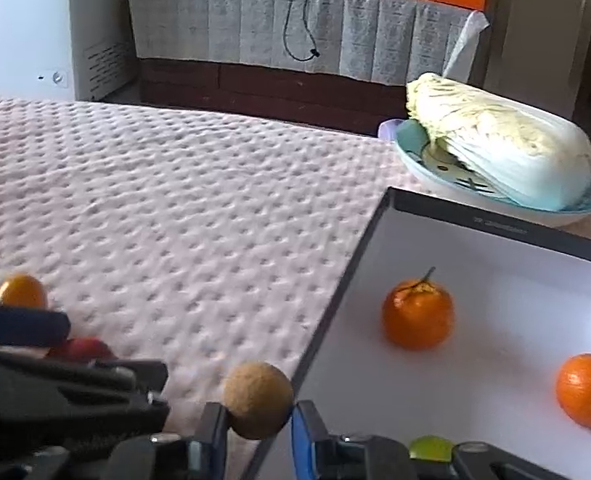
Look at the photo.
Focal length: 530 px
The additional distance from the camera to pixel (227, 38), beyond pixel (333, 141), is 49.5 inches.
The distance from the camera to pixel (112, 346) comes out to 10.9 inches.
The distance separating pixel (333, 141) and pixel (369, 413) is roughly 13.4 inches.
In this image, the depth of pixel (478, 464) is roughly 3.2 inches.
The estimated depth of pixel (369, 413) from the camera is 9.8 inches.
Pixel (268, 122) has a depth from the camera of 22.8 inches.
From the look of it, pixel (418, 106) is 20.4 inches from the camera.
